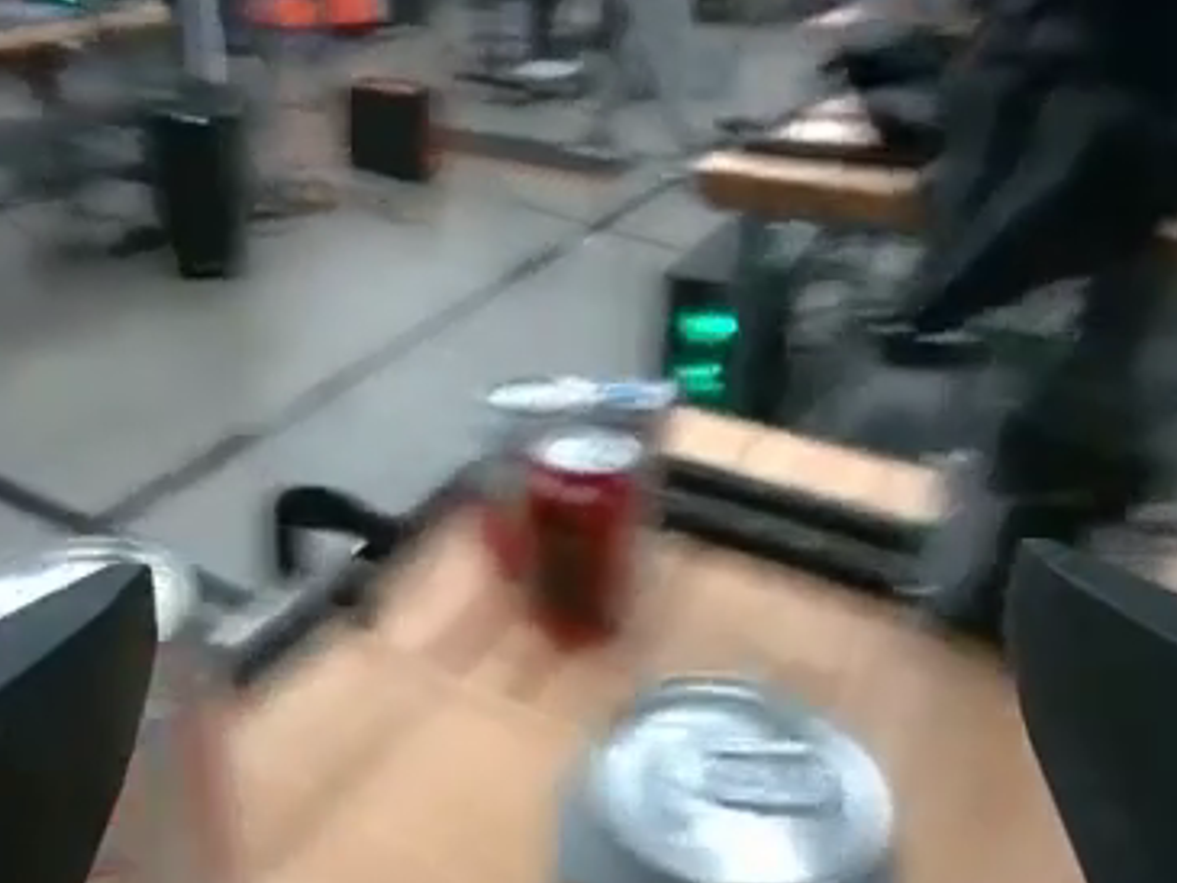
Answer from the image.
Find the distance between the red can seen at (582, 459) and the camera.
23 inches.
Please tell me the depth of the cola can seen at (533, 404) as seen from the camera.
26 inches.
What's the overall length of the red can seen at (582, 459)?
5 inches.
